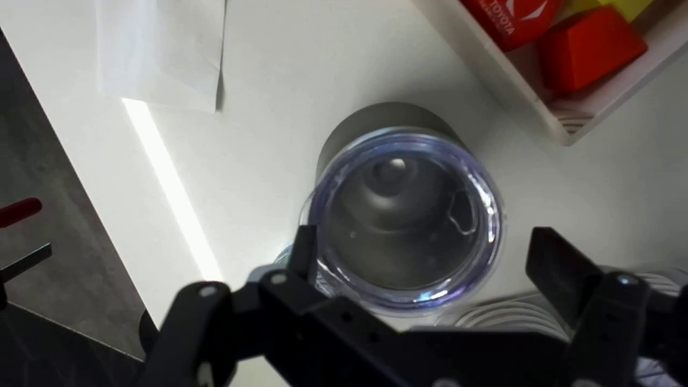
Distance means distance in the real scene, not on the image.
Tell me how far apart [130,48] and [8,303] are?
1.615 meters

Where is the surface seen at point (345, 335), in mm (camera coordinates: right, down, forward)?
(0, 30, 84)

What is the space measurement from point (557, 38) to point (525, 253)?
6.05 inches

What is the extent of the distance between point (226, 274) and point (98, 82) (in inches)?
6.42

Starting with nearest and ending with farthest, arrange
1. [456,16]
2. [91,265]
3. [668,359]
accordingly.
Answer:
1. [668,359]
2. [456,16]
3. [91,265]

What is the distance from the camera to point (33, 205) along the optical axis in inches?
20.35

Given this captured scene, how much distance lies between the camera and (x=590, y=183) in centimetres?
27.8

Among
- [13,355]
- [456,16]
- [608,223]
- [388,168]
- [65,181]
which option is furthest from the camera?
[13,355]

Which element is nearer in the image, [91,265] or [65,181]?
[65,181]

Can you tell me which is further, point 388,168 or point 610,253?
point 610,253

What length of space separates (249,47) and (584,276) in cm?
22.7

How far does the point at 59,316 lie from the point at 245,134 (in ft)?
5.059

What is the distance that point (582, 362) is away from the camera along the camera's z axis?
7.4 centimetres

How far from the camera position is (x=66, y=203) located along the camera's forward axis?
1.256m

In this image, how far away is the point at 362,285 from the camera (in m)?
0.173

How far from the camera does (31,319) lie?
4.599ft

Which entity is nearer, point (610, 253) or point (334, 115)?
point (334, 115)

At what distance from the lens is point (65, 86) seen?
269 mm

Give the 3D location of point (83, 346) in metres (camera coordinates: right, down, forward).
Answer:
(-0.948, 0.545, 1.422)

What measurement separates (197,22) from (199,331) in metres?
0.222

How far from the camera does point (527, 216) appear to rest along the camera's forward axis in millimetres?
287

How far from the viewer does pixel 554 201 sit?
0.928 feet

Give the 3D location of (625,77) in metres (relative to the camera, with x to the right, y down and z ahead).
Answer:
(0.146, -0.062, 0.207)
